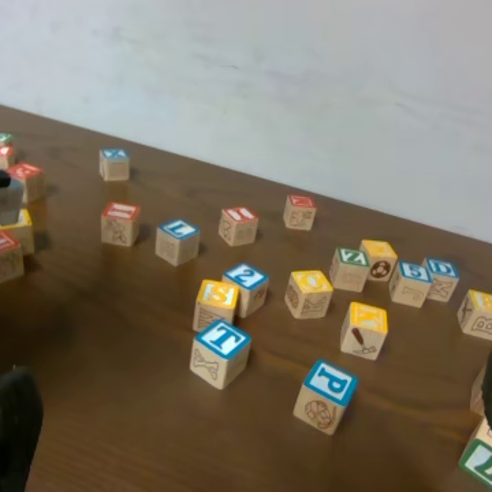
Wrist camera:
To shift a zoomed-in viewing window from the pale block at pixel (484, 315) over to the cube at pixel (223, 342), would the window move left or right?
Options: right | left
left
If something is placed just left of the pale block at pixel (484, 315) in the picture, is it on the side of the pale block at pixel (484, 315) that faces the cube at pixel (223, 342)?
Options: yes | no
yes
